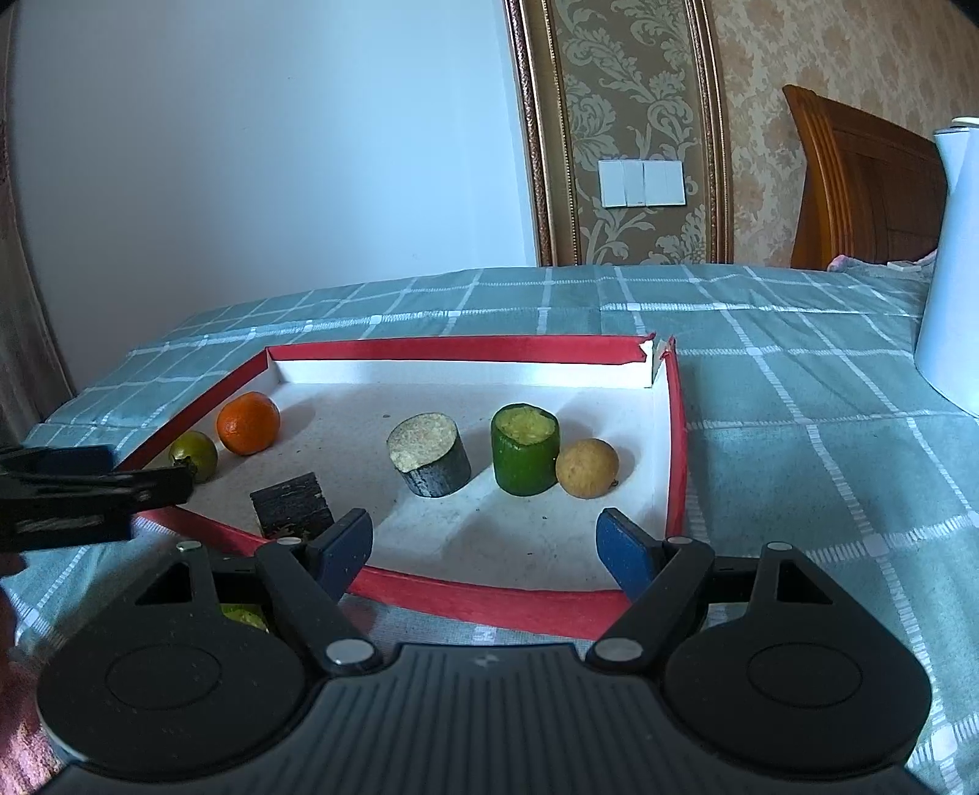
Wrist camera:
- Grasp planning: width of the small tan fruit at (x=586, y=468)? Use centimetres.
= 3.0
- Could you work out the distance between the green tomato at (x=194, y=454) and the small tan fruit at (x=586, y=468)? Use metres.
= 0.234
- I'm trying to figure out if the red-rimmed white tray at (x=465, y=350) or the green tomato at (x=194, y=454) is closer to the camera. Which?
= green tomato
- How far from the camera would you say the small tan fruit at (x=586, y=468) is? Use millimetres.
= 203
